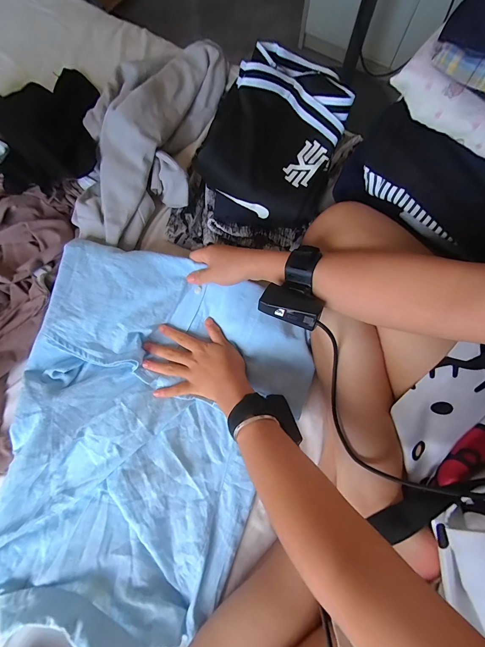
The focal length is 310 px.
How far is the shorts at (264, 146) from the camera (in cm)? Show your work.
Edge pixels: (300, 55), (223, 223)
Actual span ≈ 25.3 cm
Apparent span = √((300 - 223)² + (223 - 55)²) = 185 px
Distance = focal length × actual span / apparent span = 310 × 25.3 / 185 = 42.4 cm
